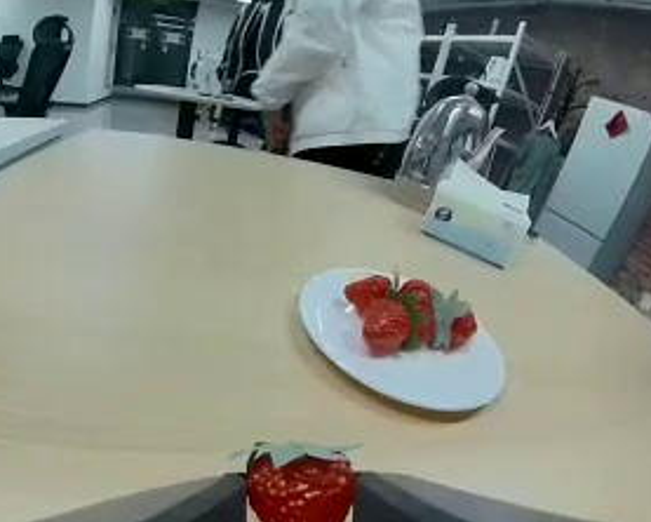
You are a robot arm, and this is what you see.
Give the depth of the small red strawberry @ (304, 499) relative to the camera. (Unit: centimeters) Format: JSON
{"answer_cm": 8.7}

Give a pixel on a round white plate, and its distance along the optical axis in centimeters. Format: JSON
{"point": [447, 384], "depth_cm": 20.2}

